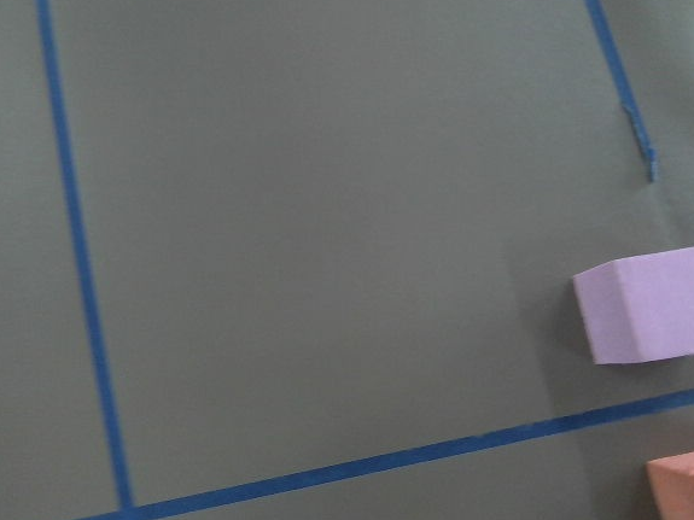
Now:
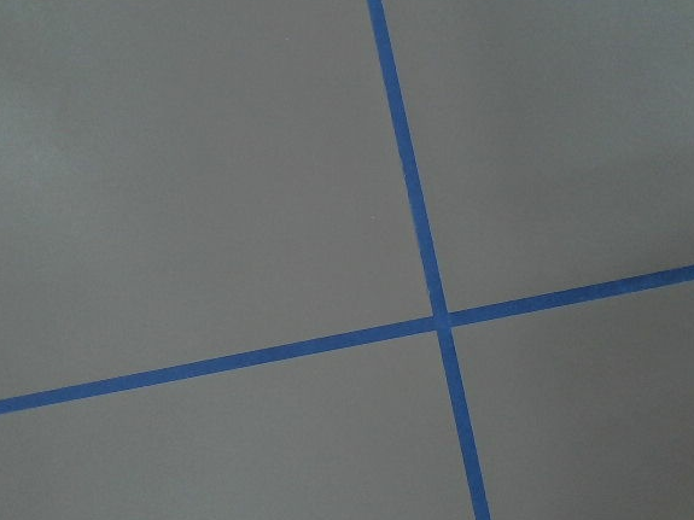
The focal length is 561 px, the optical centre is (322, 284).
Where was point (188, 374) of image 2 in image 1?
out of view
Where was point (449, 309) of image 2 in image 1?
[137, 503]
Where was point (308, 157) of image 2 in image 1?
[4, 342]
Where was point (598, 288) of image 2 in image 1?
[287, 480]
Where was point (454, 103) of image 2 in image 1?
[151, 288]
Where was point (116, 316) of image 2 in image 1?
out of view
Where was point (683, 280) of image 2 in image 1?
[371, 470]
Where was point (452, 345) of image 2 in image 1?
out of view
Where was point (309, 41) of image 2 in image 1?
[14, 226]
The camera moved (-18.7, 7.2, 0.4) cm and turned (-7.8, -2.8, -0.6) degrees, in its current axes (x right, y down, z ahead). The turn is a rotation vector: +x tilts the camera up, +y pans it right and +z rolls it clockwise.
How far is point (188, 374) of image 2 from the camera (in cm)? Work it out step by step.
In image 1: out of view, so can't triangulate
Depth by eye ≈ 39.2 cm
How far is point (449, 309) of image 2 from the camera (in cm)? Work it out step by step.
In image 1: (137, 503)
Lens distortion: small
With the camera's turn undone = (137, 503) rotated by (7.8, 2.8, 0.6) degrees = (172, 415)
Parallax in x = 172 − 449 = -277 px
Pixels from centre = 172 − 322 = -150 px
Depth = (focal length × move right − pixels from centre × move ahead) / parallax = (561 × (-18.7) − (-150) × 0.4) / (-277) = (-10490.7 − (-60)) / (-277) = -10430.7 / (-277) = 37.7 cm
